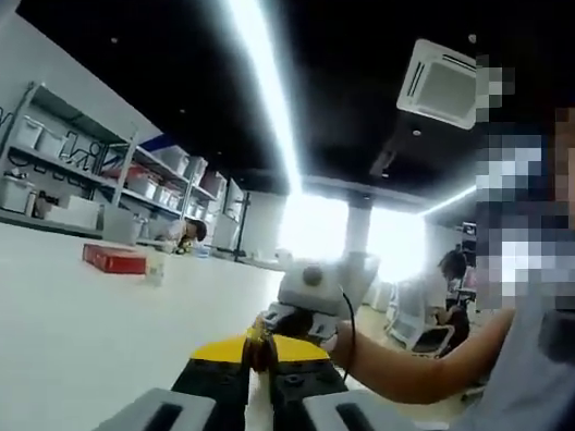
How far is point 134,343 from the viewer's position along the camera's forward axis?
0.211 m

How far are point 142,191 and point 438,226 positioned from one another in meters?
5.980

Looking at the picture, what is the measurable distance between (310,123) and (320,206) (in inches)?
95.31

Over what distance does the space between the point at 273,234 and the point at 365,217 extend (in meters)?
2.094

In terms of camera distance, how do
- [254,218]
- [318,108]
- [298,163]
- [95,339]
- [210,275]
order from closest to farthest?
[95,339] → [210,275] → [318,108] → [298,163] → [254,218]

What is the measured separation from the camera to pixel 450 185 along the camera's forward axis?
139.67 inches

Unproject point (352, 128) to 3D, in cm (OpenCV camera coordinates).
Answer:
(89.1, -117.6, 290.8)

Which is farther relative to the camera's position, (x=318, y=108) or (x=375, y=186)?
(x=375, y=186)

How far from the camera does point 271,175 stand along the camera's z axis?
16.861 feet

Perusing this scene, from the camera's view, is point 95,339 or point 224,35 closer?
point 95,339

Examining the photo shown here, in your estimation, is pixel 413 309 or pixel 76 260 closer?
pixel 76 260

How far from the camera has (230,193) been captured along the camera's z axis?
2196mm

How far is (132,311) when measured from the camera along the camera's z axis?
11.72 inches

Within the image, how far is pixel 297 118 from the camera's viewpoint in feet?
9.543

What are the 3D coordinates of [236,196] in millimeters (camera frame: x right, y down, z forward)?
(-521, -200, 2352)

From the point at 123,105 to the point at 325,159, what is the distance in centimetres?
333.7

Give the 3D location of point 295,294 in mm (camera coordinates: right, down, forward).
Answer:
(11, 101, 285)

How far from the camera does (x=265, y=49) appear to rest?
64.18 inches

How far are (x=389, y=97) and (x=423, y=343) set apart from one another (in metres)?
2.344

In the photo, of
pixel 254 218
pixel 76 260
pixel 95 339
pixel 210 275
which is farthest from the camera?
pixel 254 218

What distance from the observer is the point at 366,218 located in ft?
16.468

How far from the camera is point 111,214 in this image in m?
1.591

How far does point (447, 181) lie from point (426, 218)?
1.636 meters
